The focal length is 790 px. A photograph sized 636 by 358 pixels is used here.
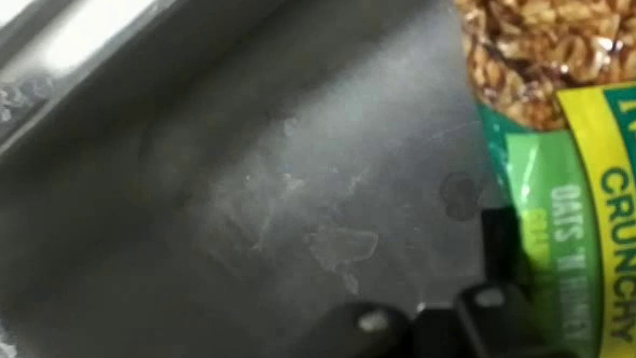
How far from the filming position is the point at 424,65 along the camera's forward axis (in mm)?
340

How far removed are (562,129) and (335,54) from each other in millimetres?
221

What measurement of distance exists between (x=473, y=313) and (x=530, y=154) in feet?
0.113

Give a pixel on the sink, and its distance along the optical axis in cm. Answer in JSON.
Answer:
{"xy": [277, 149], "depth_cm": 37.6}

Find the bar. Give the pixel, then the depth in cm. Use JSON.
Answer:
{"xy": [582, 115], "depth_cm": 13.4}

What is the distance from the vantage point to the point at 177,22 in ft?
0.823

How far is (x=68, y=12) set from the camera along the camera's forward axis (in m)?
0.243

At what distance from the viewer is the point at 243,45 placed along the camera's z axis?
0.342 metres

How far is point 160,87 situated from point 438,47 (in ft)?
0.376

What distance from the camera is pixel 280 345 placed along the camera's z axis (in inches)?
15.73

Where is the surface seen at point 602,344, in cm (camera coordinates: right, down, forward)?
(5.4, 3.2, 14.4)

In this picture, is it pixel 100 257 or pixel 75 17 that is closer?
pixel 75 17

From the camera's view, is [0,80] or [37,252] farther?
[37,252]

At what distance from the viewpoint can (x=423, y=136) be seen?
352 millimetres

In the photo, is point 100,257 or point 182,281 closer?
point 100,257

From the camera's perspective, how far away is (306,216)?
1.261 feet

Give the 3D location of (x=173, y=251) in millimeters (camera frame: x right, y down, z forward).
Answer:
(-65, 33, 379)

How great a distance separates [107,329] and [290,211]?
0.099 m

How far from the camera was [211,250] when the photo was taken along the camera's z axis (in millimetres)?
392
